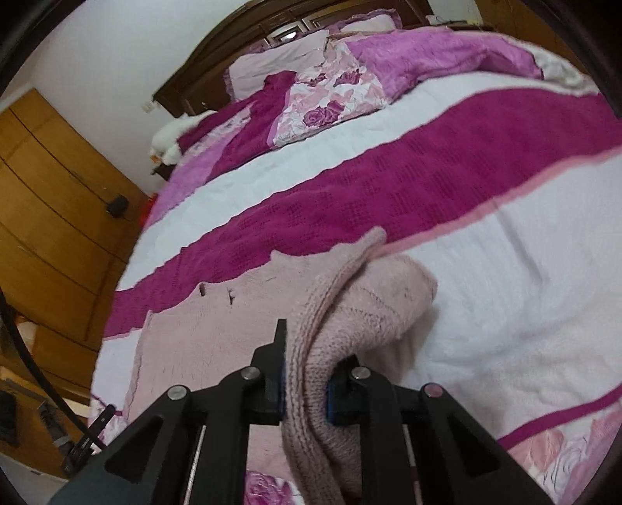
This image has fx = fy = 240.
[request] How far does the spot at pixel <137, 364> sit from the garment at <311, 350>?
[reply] 45 cm
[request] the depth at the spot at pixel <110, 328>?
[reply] 59 cm
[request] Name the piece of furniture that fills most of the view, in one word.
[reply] Bed
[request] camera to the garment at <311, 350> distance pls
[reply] 9 cm
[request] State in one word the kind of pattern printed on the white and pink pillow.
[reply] Floral
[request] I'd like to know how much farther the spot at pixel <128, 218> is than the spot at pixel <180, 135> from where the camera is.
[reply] 51 cm
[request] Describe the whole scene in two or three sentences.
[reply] A black gripper holds up a bunched part of a pale pink knitted garment, while the rest lies spread on a bed. The bed has a white, magenta and pink striped cover, several pillows and a dark wooden headboard. Wooden cabinet doors stand along the left side of the room.
